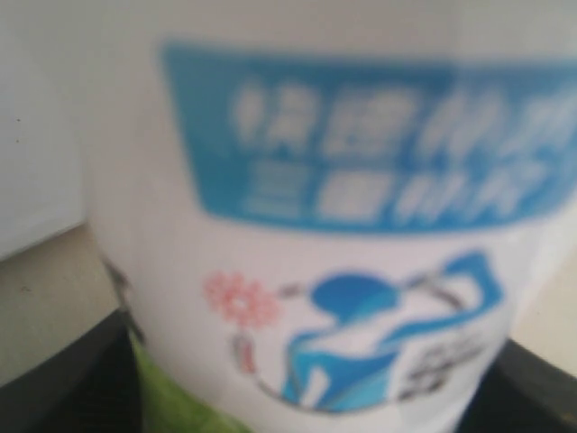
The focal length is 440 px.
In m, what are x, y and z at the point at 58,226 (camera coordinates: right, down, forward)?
(-0.088, 0.010, 0.172)

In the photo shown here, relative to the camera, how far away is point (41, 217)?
17.3 cm

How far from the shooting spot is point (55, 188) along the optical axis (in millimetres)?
184

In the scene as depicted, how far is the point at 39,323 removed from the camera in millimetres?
146

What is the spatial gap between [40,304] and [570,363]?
0.739 feet

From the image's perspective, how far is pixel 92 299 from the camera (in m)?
0.157

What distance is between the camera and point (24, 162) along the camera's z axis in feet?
0.620

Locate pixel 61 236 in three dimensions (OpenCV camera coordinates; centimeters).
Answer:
(-8.6, 1.4, 17.1)

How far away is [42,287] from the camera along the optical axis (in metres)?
0.155

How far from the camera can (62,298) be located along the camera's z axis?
15.4 cm

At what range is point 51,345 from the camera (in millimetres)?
143

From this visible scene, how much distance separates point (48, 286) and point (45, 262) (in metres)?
0.010

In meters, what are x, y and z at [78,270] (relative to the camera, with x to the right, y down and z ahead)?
(-0.076, 0.026, 0.164)

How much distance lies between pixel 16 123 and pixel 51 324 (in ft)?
0.343

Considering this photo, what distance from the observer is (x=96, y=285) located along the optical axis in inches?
6.36

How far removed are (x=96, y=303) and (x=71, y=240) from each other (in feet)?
0.096

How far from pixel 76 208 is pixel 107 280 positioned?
36mm
